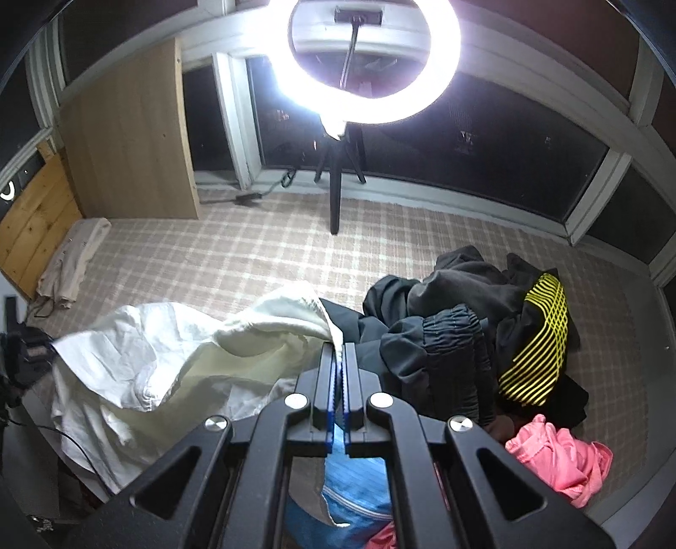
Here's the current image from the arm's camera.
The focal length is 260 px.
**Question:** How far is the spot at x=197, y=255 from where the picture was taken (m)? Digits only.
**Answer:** 0.463

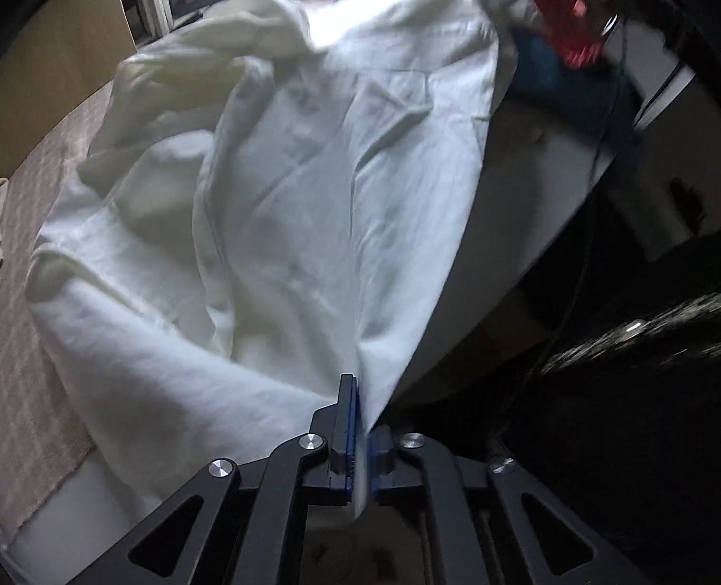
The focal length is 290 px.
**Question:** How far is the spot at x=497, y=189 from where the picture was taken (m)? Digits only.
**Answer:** 0.205

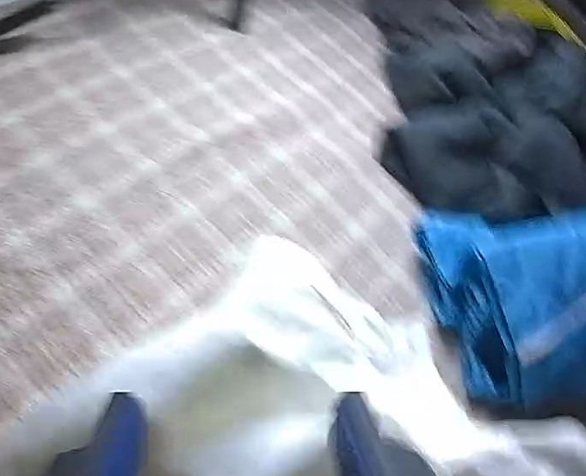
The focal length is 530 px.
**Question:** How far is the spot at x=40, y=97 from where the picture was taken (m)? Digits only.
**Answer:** 0.315

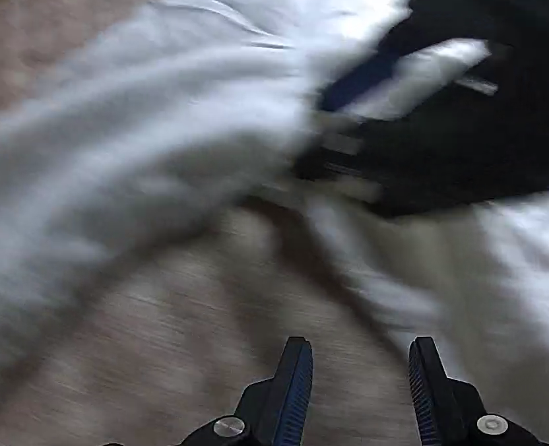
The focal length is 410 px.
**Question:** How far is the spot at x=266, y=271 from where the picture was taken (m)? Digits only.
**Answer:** 0.165

